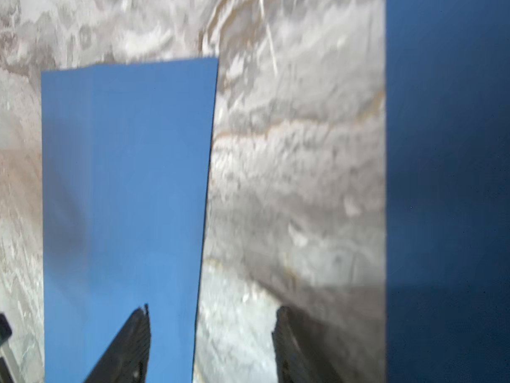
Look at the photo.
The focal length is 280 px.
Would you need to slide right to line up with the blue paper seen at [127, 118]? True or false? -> false
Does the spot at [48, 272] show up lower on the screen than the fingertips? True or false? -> False.
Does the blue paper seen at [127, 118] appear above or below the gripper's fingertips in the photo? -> In the photo, the blue paper seen at [127, 118] is above the gripper's fingertips.
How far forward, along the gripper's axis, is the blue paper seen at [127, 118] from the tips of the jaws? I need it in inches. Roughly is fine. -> 3 in in the pointing direction.
